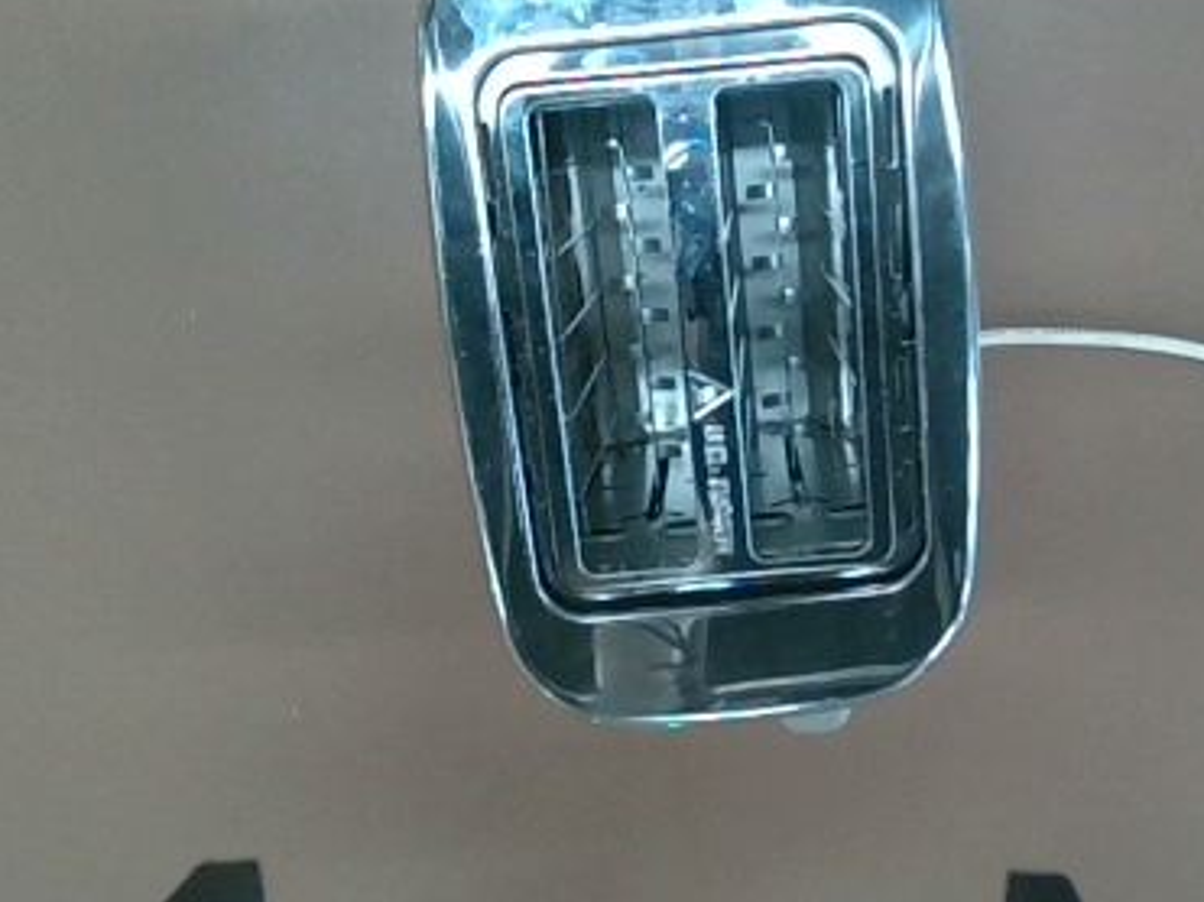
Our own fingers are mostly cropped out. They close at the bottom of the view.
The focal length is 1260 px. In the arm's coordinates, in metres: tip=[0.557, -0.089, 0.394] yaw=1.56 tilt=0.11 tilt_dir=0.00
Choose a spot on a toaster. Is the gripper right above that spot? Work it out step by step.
Toaster: at (705, 390)
Going straight down, the gripper lands at: (684, 472)
Error right in the image: about 0.007 m
Error up in the image: about 0.025 m
Image right, in the arm's axes = (cos(yaw), sin(yaw)) = (cos(1.56), sin(1.56)) = (0.011, 1.000)
Image up, in the arm's axes = (-sin(yaw), cos(yaw)) = (-1.000, 0.011)
Move = error right * image right + error up * image up = 0.007 * (0.011, 1.000) + 0.025 * (-1.000, 0.011) = (-0.025, 0.007) m
Goal = tip + move = (0.557, -0.089) + (-0.025, 0.007) = (0.532, -0.082) m
Distance to move = sqrt((-0.025)^2 + 0.007^2) = 0.026 m
Lined up (within 0.02 m)? 0.026 >= 0.02, so no
